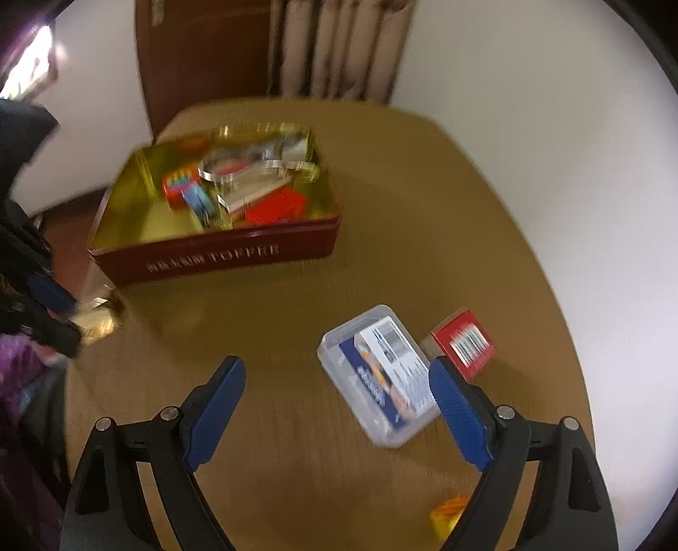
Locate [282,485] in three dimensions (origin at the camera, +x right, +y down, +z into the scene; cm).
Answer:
(-4.2, 14.6, 15.1)

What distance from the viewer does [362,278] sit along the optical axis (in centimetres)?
25.2

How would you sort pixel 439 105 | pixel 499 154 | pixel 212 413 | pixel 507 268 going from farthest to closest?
pixel 439 105
pixel 499 154
pixel 507 268
pixel 212 413

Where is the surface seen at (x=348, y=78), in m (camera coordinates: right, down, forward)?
(0.032, -0.732, 0.702)

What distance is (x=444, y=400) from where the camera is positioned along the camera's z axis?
0.298ft

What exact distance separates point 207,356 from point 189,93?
1.107 m

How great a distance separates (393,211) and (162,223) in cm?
27.8

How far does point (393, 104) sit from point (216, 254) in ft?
2.997

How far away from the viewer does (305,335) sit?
0.704 ft

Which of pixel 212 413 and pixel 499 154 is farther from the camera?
pixel 499 154

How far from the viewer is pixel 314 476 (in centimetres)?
15.9

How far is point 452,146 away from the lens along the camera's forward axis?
0.454 meters

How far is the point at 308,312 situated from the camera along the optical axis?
0.226 meters

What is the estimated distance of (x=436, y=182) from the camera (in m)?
0.361

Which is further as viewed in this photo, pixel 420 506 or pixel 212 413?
pixel 420 506

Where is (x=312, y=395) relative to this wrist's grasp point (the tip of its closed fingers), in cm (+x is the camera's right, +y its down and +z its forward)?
(-2.1, 4.7, 6.2)

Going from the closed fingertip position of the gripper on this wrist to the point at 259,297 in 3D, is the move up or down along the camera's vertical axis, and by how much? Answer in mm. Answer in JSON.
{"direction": "up", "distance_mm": 28}

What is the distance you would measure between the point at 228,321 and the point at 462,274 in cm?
24.8

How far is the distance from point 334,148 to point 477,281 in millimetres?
279

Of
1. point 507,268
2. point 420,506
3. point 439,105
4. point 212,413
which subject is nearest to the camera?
point 212,413

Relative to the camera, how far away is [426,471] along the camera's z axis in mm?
169

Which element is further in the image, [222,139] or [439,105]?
[439,105]

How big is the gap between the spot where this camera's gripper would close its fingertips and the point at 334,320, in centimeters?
9.7

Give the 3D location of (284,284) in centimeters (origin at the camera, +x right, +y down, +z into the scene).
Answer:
(-5.0, -0.4, 23.5)

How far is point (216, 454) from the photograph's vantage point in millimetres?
154

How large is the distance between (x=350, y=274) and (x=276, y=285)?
7.1 cm

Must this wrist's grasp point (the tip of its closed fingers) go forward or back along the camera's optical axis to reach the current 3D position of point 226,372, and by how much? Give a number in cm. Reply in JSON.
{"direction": "back", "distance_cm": 3.7}
